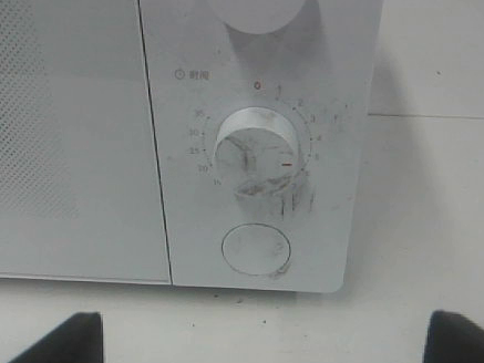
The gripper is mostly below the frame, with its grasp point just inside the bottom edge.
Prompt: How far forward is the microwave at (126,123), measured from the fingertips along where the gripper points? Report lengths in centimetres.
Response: 14.4

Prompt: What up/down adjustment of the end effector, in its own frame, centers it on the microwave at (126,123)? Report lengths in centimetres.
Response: up by 1.9

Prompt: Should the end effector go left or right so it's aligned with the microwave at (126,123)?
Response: left

